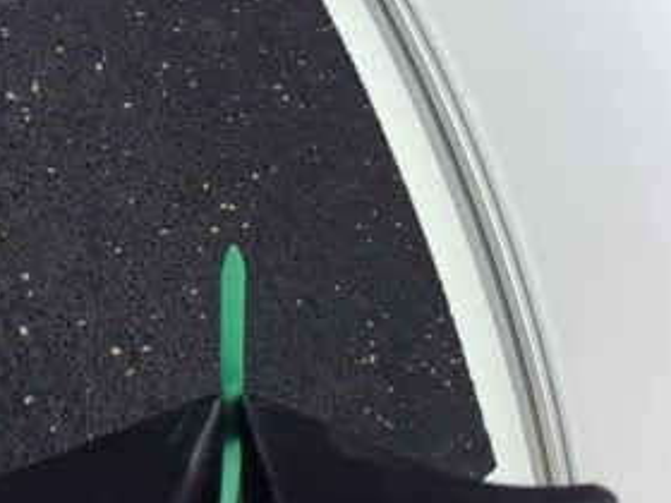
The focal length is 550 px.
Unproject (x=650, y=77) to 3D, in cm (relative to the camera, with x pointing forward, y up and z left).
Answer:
(42.2, 15.6, -29.5)

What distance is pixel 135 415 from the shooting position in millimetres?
309

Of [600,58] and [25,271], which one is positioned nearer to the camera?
[25,271]

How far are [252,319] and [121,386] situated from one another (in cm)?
10.6

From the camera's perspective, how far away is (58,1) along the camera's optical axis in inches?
13.03

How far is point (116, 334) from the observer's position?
0.314 m

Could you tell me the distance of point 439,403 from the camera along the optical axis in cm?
47.8

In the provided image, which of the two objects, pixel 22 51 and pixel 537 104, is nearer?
pixel 22 51

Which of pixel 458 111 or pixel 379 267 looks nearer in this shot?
pixel 379 267

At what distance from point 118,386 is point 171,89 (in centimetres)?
21.5

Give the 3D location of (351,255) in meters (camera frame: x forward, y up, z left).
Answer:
(0.447, -0.003, -0.013)

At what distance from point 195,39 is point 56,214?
0.607 feet

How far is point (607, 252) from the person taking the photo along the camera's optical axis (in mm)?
509

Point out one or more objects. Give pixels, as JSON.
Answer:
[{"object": "tie", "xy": [233, 326]}]

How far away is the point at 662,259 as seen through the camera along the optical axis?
0.464m

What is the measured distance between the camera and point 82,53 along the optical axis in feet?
1.102

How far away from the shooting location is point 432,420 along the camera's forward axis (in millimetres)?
468

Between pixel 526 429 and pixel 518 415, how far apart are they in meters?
0.022
